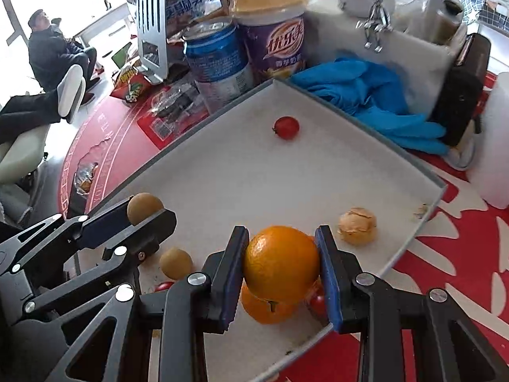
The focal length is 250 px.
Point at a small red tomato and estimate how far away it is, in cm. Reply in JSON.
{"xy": [287, 126], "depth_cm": 23.0}
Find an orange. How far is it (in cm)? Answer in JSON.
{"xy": [280, 257], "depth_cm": 9.4}
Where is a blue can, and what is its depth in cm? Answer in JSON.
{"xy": [214, 49], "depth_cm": 20.2}
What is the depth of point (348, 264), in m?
0.086
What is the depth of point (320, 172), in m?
0.213
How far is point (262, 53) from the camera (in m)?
0.231
